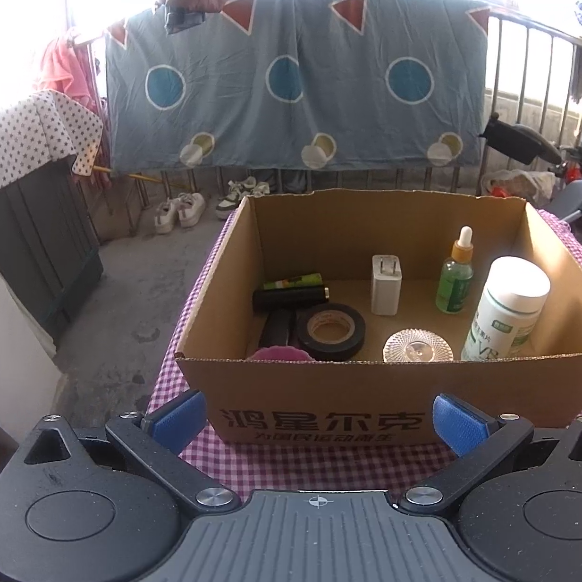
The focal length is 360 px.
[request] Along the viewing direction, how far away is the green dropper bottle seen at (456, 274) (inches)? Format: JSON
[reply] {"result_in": 12.6}
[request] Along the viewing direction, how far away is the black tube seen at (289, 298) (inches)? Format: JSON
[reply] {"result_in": 13.9}
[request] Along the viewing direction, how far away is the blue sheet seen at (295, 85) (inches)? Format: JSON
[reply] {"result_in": 47.7}
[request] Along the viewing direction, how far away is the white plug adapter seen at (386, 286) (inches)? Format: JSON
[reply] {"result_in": 13.0}
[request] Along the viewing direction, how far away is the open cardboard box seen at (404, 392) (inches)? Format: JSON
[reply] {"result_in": 7.8}
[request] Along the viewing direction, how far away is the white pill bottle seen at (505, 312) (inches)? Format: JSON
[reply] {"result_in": 9.2}
